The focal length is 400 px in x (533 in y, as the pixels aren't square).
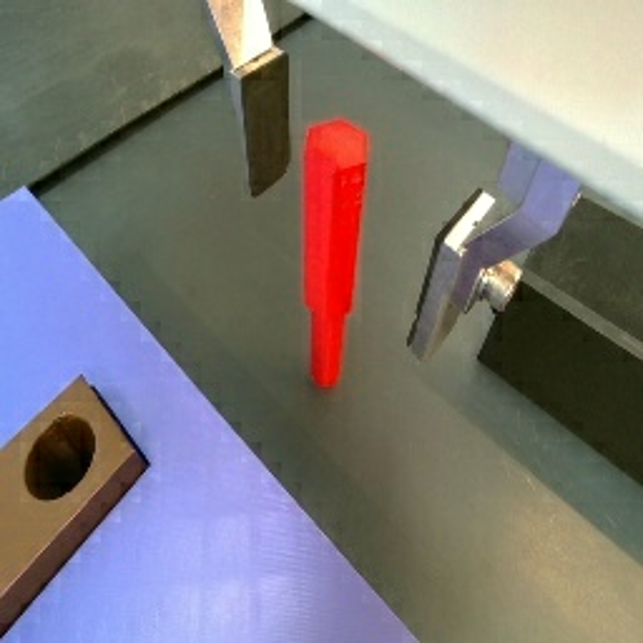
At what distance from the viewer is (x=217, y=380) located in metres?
0.198

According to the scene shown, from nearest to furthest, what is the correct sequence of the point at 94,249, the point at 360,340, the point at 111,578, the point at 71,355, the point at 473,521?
1. the point at 111,578
2. the point at 71,355
3. the point at 473,521
4. the point at 360,340
5. the point at 94,249

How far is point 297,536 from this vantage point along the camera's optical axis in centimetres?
11.2

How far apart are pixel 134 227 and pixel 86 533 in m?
0.174

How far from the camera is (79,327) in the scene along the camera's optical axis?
14.5 cm

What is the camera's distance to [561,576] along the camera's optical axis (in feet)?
0.517

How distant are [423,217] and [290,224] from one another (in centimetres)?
8.7

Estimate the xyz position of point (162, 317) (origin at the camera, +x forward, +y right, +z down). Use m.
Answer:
(0.216, -0.084, -0.003)

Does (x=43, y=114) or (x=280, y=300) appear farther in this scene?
(x=43, y=114)

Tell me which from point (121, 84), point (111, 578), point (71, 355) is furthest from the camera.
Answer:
point (121, 84)

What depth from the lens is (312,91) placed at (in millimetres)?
331

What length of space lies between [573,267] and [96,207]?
0.961 feet

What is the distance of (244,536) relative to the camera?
11.2 cm

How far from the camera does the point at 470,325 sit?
0.217 metres

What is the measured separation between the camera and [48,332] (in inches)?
5.68

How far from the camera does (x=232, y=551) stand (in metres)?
0.110

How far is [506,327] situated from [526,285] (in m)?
0.022

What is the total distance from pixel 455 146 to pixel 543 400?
16.8cm

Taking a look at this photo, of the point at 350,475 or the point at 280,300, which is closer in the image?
the point at 350,475

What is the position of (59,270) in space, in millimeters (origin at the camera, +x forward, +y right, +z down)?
(159, -104, -17)

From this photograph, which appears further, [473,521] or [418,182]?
[418,182]

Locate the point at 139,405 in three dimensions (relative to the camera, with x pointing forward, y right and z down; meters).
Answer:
(0.131, -0.058, 0.020)

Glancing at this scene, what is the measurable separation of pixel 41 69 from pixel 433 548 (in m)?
0.319
